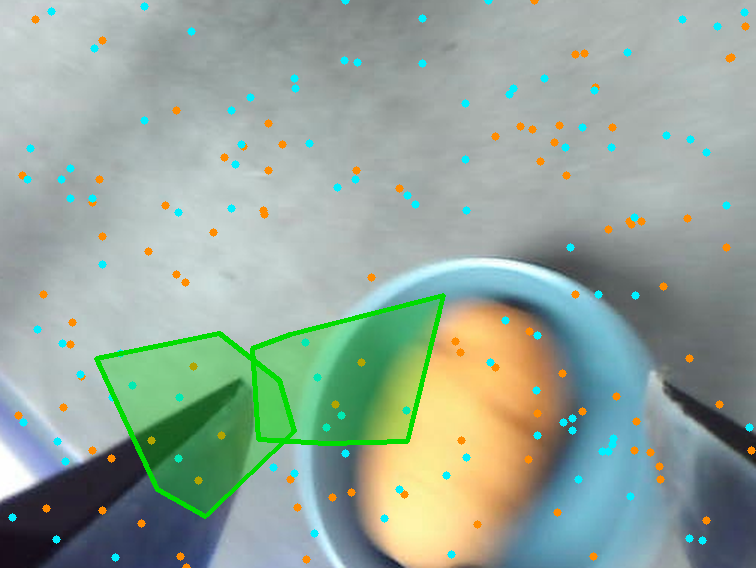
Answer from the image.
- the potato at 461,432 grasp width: 3 inches.
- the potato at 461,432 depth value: 8 inches.
